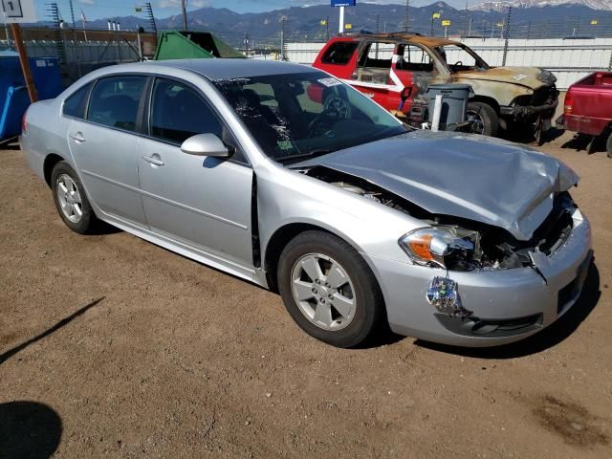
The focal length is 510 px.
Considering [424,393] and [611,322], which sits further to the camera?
[611,322]

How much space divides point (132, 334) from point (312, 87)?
2.27 m

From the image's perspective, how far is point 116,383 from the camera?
2.87 m

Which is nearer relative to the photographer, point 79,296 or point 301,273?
point 301,273

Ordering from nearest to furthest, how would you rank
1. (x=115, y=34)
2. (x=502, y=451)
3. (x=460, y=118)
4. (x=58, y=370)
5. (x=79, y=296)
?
(x=502, y=451), (x=58, y=370), (x=79, y=296), (x=460, y=118), (x=115, y=34)

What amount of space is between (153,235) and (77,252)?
986mm

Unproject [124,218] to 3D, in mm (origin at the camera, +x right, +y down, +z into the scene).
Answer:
(-1521, -92, 4297)

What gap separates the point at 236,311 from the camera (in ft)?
11.8

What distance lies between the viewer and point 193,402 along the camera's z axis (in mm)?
2725

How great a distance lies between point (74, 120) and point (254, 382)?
9.81 ft

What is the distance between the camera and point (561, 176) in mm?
3342

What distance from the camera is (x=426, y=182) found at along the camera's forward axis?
292 cm

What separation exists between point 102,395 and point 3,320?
1.26 m

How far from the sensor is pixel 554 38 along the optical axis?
20.5 m

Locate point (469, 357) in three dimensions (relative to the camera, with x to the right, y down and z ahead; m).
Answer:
(0.98, 0.76, 3.05)

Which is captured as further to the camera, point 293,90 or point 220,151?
point 293,90

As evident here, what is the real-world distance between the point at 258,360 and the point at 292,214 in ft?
2.93

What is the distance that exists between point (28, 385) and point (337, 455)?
1774mm

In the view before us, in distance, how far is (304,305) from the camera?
10.5 ft

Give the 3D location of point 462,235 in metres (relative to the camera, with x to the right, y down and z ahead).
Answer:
(0.83, 0.03, 2.71)

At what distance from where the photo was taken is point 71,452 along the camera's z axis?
241 cm

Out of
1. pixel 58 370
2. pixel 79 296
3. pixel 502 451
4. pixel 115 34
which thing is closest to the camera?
pixel 502 451

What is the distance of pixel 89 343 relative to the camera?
325cm
